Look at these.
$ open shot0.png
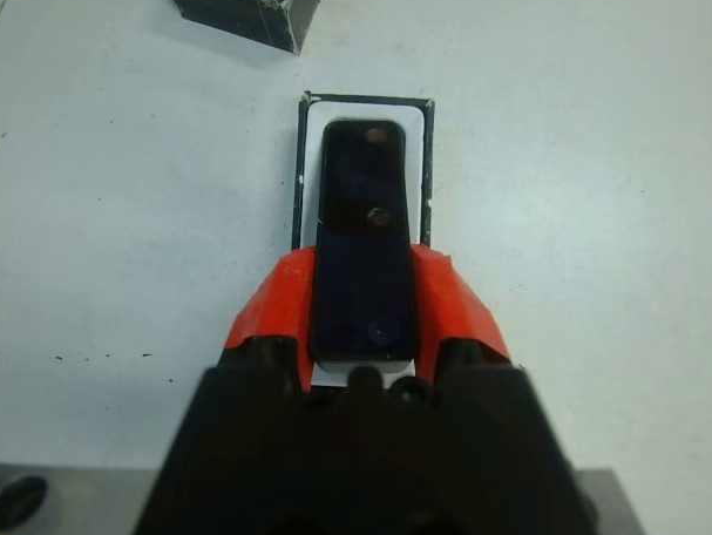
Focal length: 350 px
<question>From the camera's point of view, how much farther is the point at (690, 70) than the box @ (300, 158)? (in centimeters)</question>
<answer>2.4</answer>
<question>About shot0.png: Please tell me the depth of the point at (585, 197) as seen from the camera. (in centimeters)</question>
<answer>14.5</answer>
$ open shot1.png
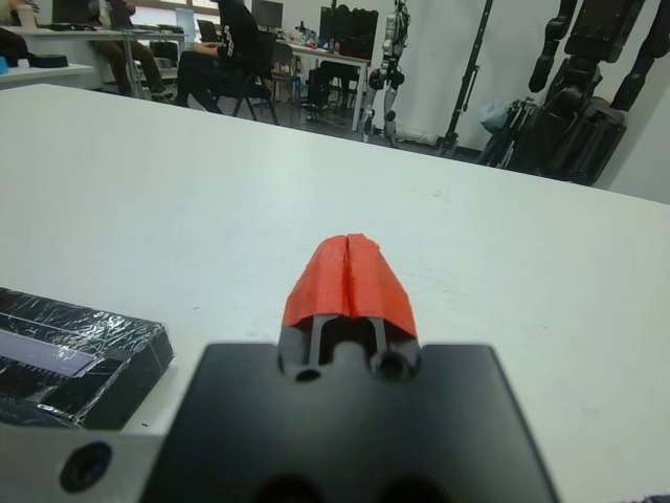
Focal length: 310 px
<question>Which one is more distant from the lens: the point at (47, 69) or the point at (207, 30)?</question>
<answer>point at (207, 30)</answer>
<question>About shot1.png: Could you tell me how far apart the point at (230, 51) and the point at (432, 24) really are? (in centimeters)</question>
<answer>177.6</answer>
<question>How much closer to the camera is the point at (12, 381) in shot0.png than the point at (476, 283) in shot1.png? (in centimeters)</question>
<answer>13.4</answer>
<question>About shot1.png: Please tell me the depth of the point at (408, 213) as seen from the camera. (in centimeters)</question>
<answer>37.1</answer>
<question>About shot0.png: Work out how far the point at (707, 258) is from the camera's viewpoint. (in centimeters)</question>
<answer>14.3</answer>
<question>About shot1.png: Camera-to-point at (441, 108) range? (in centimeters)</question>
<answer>305.7</answer>
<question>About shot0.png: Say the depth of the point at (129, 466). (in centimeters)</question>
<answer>13.6</answer>
